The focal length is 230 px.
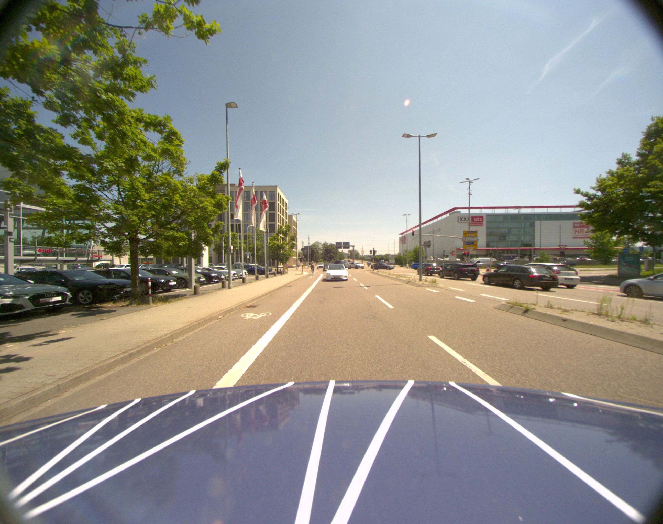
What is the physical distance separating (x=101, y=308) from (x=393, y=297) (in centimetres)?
1118

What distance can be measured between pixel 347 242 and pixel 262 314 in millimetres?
53855

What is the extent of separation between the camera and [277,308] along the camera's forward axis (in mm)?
8825

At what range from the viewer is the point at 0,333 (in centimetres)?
565

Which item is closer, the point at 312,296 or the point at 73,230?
the point at 73,230

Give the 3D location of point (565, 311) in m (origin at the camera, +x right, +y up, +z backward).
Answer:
(7.55, -1.51, -7.55)

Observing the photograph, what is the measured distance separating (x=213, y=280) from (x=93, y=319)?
10.6 m

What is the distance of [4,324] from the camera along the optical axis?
663 centimetres

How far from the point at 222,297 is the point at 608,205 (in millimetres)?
36824

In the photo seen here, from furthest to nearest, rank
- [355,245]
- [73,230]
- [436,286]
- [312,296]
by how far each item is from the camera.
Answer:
1. [355,245]
2. [436,286]
3. [312,296]
4. [73,230]

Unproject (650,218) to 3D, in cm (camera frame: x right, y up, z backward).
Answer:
(2940, 430, -2154)

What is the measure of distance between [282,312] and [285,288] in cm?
798

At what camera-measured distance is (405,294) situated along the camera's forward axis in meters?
11.6

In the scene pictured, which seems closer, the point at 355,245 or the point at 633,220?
the point at 633,220

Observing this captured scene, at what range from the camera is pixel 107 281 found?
10145mm

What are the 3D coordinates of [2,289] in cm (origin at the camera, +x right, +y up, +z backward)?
(-1008, -75, -711)

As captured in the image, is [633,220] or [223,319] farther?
[633,220]

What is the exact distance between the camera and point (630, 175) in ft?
65.9

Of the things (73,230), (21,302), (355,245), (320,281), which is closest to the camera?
(21,302)

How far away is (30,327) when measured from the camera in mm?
6079

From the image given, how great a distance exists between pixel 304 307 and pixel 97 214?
22.5 feet

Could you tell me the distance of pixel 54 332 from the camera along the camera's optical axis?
546 cm

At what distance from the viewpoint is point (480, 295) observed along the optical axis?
433 inches
